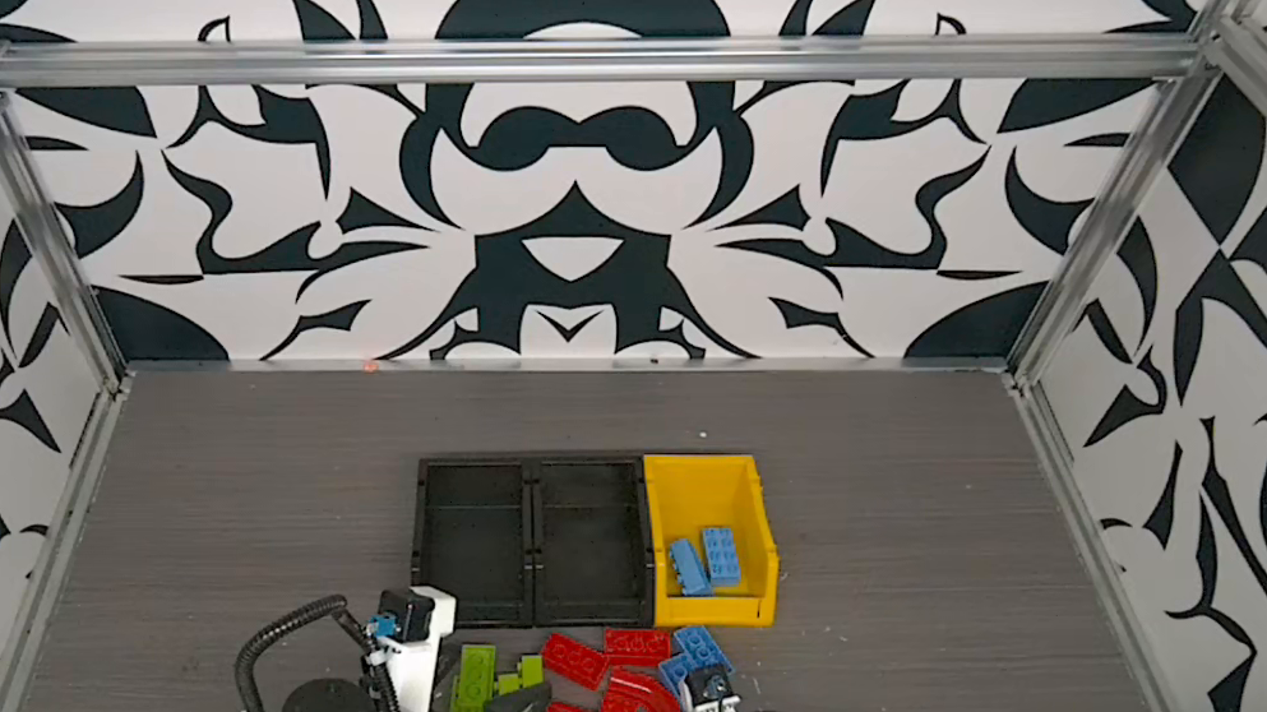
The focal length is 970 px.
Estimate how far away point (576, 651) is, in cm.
96.7
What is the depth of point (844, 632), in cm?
101.0
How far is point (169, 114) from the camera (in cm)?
101.7
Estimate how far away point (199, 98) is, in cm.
100.0
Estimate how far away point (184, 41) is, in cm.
95.2
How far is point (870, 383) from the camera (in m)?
1.281
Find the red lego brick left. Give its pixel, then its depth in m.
(564, 656), 0.957 m
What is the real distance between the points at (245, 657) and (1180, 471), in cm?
96.9
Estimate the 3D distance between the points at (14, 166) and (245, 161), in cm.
23.8
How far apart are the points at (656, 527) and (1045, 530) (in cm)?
48.4
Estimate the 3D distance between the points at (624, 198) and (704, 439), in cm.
30.1
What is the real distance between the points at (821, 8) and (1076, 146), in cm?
34.7
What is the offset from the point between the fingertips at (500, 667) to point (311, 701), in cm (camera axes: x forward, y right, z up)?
-17.3, -11.0, 1.5
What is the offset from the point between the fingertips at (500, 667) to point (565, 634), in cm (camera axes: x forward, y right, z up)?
22.8, 6.1, -1.3
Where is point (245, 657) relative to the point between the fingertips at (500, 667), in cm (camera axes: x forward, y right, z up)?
-23.1, -13.4, 5.3
